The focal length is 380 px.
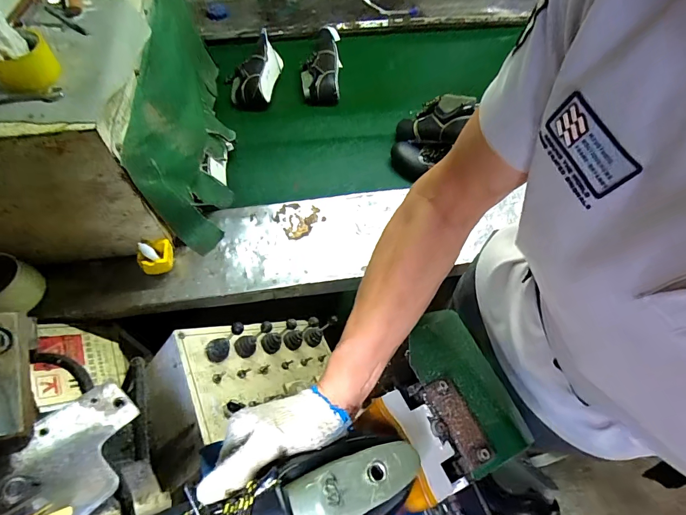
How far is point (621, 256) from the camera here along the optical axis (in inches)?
9.21

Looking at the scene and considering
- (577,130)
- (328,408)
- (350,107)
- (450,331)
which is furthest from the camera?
(350,107)

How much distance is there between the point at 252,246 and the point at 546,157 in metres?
0.715

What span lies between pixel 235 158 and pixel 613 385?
0.969 metres

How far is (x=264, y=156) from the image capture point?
1.068 meters

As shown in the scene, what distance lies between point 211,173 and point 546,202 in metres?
0.843

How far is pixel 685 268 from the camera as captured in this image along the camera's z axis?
0.651 feet

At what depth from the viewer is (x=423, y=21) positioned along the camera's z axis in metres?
1.357

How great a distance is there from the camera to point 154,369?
690 millimetres

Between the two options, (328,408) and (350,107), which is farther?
(350,107)

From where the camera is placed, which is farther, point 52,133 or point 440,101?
point 440,101

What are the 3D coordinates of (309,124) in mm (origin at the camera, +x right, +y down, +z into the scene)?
(-102, -401, 1155)

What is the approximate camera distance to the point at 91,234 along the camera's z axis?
755 mm

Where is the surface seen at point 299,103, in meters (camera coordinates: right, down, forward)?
(-0.136, -0.484, 1.198)

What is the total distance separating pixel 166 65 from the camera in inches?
34.97

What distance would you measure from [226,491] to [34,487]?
122 millimetres

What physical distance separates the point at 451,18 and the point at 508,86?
1.305 metres

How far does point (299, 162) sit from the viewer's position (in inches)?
42.62

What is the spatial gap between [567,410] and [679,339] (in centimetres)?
29.6

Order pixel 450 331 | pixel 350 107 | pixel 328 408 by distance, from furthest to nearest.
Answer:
pixel 350 107, pixel 450 331, pixel 328 408

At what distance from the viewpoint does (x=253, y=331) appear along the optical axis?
2.462ft

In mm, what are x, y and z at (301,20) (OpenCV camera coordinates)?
(-144, -827, 1334)

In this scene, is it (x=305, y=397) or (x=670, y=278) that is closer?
(x=670, y=278)
